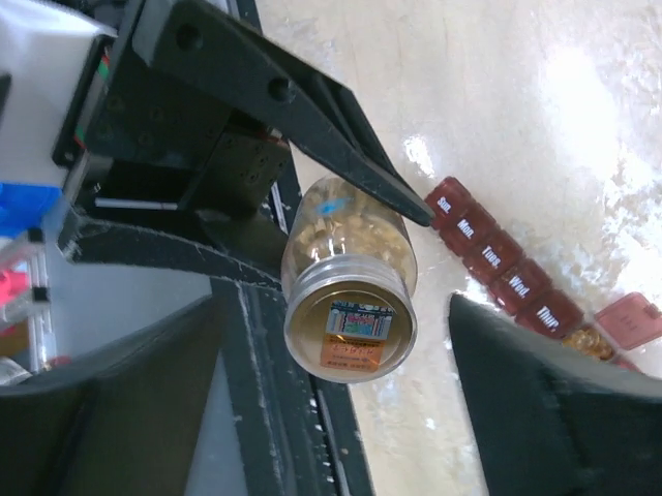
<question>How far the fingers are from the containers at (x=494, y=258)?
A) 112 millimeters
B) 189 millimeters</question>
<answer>B</answer>
